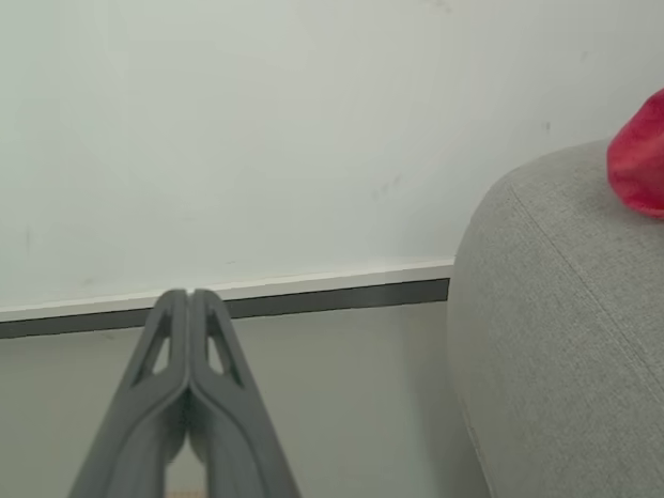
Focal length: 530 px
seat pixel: [636, 401]
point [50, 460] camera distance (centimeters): 64
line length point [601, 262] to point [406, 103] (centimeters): 39
